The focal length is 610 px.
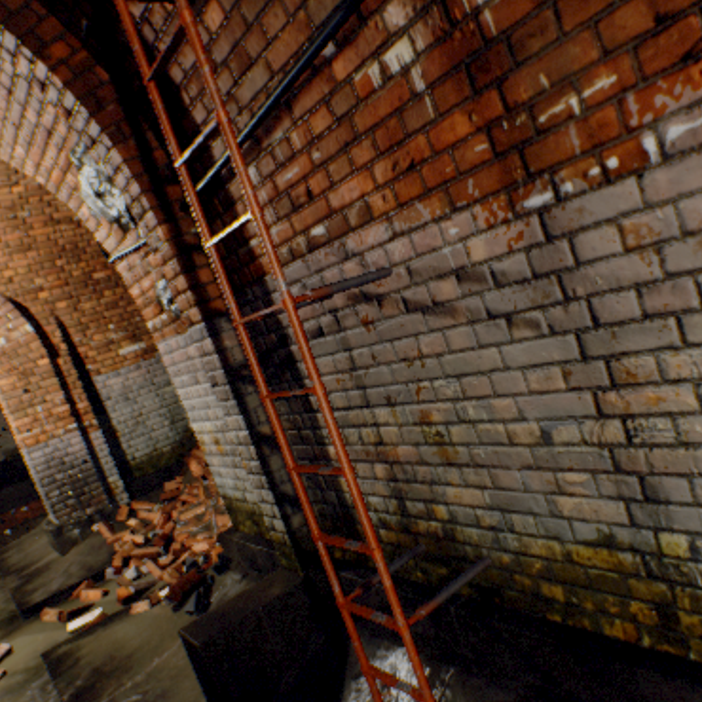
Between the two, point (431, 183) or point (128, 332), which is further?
point (128, 332)

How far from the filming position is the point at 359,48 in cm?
205

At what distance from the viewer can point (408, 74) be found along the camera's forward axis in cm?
194

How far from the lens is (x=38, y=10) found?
3136mm

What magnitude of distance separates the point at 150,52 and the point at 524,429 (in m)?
2.38

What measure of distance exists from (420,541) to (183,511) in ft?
18.3

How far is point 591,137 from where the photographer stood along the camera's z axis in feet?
5.07

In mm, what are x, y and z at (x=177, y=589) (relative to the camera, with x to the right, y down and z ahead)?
(-1270, 1779, 4536)

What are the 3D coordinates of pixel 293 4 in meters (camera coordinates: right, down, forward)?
(-0.19, -1.19, 2.19)

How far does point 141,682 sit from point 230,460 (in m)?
1.59

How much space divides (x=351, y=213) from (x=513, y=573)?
157cm

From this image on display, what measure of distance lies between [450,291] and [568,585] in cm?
115

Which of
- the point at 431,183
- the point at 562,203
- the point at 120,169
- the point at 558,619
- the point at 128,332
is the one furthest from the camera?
the point at 128,332

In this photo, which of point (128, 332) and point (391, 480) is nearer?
point (391, 480)

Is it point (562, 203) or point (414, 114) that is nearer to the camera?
point (562, 203)

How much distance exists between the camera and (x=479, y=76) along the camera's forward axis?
1744mm

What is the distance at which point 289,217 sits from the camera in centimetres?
275

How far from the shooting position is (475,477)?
2343 millimetres

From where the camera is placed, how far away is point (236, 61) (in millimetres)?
2562

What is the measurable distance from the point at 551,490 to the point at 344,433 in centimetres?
123

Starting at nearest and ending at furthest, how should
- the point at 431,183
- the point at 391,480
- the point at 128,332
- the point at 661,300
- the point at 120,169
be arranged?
the point at 661,300 → the point at 431,183 → the point at 391,480 → the point at 120,169 → the point at 128,332

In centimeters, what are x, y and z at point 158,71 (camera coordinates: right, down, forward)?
(-68, -100, 231)

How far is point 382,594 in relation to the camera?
3.04m
